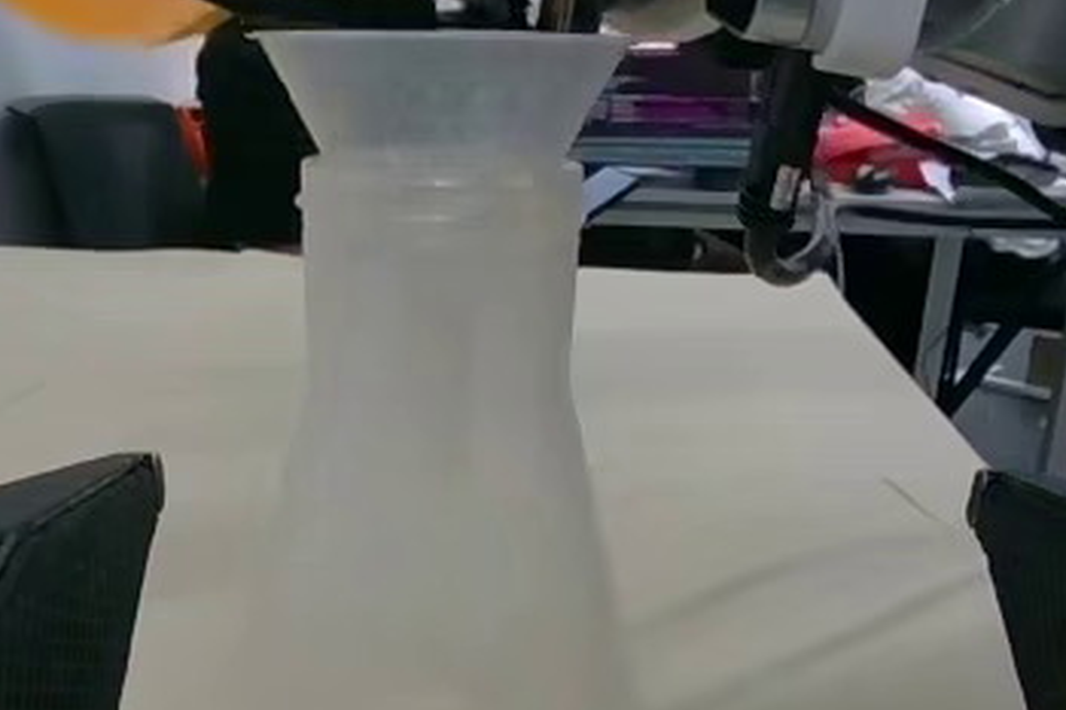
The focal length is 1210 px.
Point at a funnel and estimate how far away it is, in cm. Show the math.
Position in the image: (507, 95)
Edge pixels: (292, 90), (593, 100)
Apparent size = √((593 - 292)² + (100 - 90)²) = 301 px
Actual size ≈ 4.2 cm
Depth = focal length · actual size / apparent size = 1210 · 4.2 / 301 = 16.9 cm
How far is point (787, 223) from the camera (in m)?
0.22
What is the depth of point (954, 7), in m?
0.27
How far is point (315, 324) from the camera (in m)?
0.18
